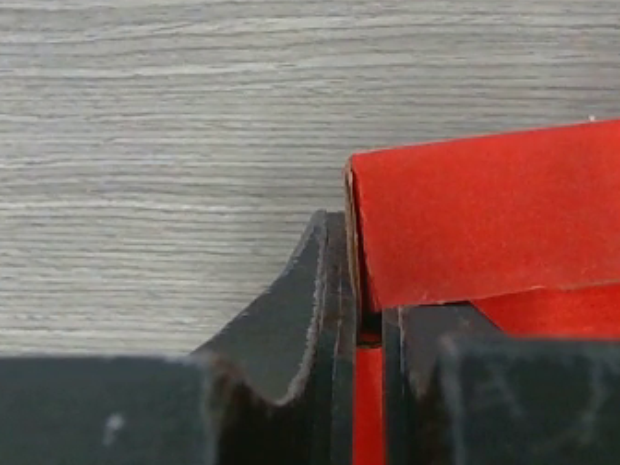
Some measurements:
1. The point at [213, 312] — depth in metres?
0.187
2. Which lies at a shorter distance from the camera: the point at [143, 113] or the point at [388, 244]?
point at [388, 244]
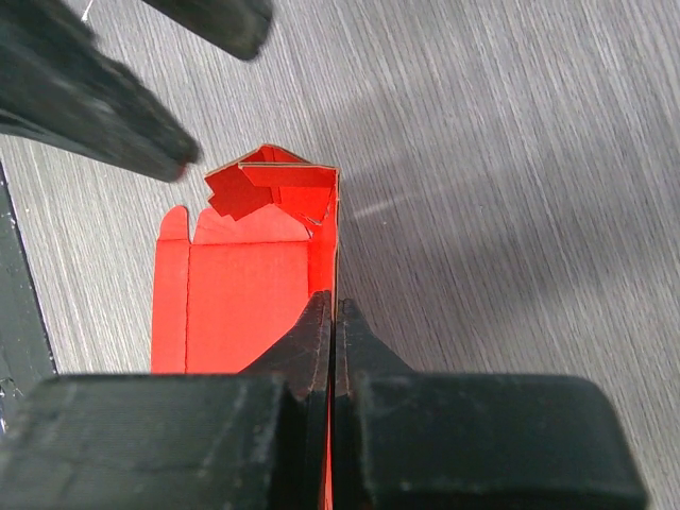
3. The point at [241, 54] — depth in metres?
0.097
4. Which lies at a shorter distance from the camera: the point at [44, 319] or the point at [319, 120]?
point at [319, 120]
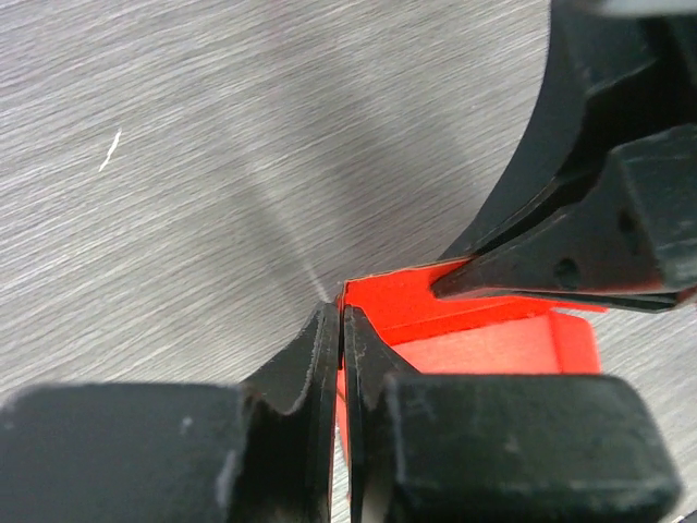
5. The point at [13, 264] — depth in metres?
0.224
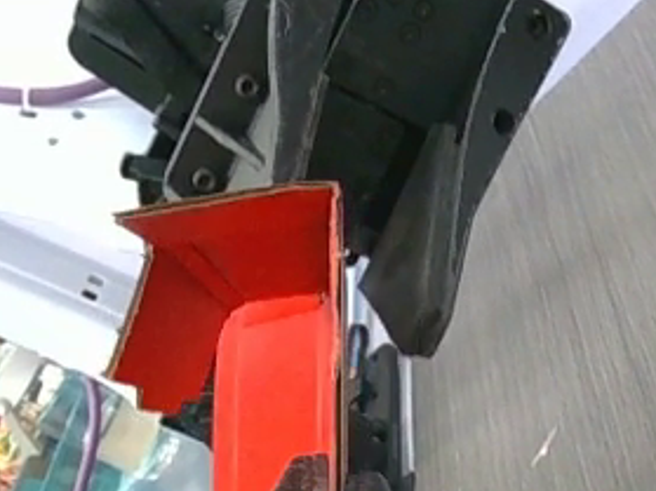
6. The point at [525, 445] — depth in metres?
0.480
